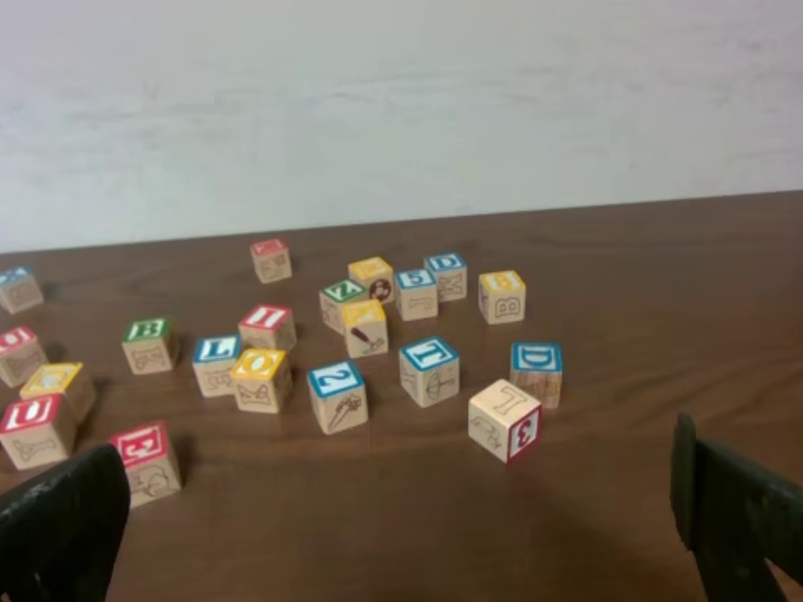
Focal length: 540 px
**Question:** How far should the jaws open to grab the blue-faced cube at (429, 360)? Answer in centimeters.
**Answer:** Looks like 4 cm.

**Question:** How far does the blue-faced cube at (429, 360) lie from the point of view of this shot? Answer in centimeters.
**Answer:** The blue-faced cube at (429, 360) sits about 35 cm away.

